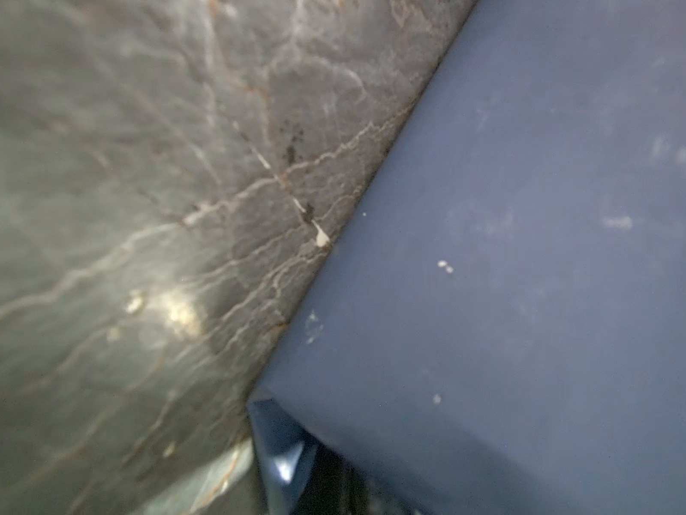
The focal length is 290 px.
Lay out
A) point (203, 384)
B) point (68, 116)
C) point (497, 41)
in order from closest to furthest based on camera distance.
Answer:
point (68, 116)
point (203, 384)
point (497, 41)

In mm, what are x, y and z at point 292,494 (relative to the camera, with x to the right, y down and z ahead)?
(-11, 49, 66)

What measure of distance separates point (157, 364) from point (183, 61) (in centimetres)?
4.1

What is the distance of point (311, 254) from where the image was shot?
0.216ft

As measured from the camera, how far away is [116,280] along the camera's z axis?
1.56 inches

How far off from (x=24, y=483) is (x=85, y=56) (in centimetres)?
4.8

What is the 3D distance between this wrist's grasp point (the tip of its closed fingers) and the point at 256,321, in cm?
5.6

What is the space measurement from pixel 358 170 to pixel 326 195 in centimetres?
1.2

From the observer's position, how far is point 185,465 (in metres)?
0.055

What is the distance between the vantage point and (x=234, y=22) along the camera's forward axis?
0.041 meters

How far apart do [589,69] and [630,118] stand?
0.045 ft

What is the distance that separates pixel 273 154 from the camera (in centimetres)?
5.1

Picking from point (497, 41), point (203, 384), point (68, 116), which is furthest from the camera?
point (497, 41)

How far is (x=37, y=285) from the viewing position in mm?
34

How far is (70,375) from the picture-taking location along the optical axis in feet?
0.126

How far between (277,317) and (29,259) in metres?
0.038

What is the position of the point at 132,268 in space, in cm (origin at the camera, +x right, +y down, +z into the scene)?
(-2.9, 0.1, 4.0)

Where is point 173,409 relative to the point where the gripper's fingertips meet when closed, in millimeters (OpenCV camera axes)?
(-32, -23, -47)

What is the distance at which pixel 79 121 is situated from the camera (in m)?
0.033

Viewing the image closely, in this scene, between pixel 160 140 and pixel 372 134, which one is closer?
pixel 160 140

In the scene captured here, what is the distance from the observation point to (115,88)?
0.034m

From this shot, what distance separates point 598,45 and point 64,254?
102 mm

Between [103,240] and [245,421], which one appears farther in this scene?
[245,421]

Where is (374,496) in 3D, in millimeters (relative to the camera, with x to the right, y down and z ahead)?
(6, 43, 57)

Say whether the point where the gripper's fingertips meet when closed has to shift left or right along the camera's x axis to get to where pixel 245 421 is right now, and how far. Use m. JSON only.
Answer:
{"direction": "left", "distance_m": 0.024}
